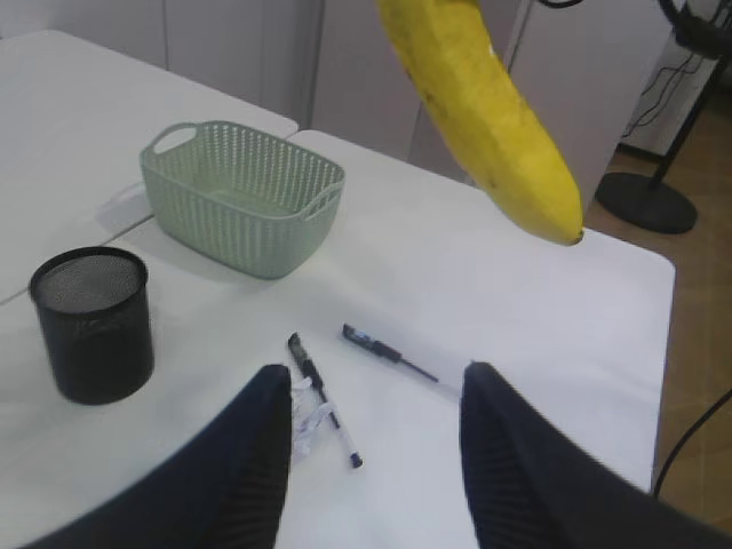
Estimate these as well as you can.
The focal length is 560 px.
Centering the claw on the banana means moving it 78 millimetres to the right and 15 millimetres up.
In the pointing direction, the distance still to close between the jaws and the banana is 267 millimetres.
